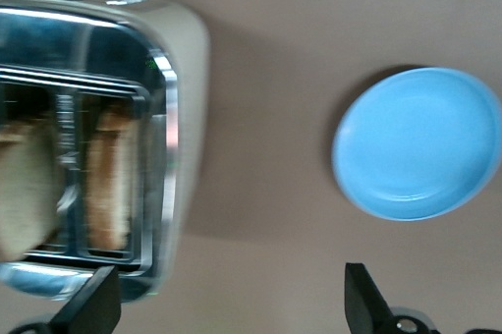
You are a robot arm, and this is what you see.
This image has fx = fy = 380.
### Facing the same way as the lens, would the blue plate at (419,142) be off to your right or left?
right

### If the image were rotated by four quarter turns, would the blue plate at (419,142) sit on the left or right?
right

